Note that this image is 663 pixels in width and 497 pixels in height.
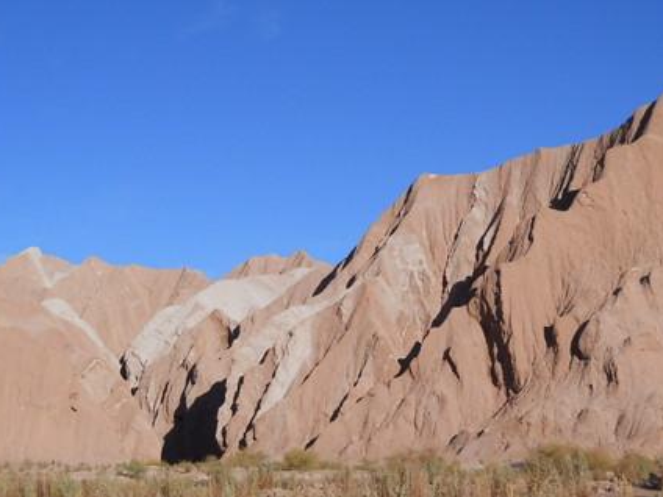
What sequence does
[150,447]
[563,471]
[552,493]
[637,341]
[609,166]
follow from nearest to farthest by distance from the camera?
[552,493] → [563,471] → [637,341] → [609,166] → [150,447]

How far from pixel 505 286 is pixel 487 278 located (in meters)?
1.25

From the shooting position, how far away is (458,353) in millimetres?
38401

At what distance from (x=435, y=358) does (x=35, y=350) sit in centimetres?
1940

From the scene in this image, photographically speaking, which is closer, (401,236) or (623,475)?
(623,475)

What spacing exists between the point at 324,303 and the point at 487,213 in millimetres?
9165

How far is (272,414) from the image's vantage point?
141 ft

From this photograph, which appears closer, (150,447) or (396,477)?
(396,477)

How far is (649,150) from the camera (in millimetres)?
41152

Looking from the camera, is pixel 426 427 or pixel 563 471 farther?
pixel 426 427

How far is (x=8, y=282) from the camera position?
75436 millimetres

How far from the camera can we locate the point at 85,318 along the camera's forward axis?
7462 centimetres

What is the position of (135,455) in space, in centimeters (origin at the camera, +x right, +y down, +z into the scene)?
(-950, 1003, 4724)

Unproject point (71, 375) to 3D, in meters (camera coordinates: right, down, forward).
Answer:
(-12.42, 6.09, 46.82)

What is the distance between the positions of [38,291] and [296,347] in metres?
36.9

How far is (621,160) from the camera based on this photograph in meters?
41.2

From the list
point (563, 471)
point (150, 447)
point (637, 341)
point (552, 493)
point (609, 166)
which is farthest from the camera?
point (150, 447)

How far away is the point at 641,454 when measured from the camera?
96.8ft

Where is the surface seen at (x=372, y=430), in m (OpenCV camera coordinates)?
(1.62, 7.13, 38.26)

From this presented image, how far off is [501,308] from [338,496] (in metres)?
24.8

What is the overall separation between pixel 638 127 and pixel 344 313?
1546 cm

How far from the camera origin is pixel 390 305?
149 feet

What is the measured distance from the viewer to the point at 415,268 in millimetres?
47733
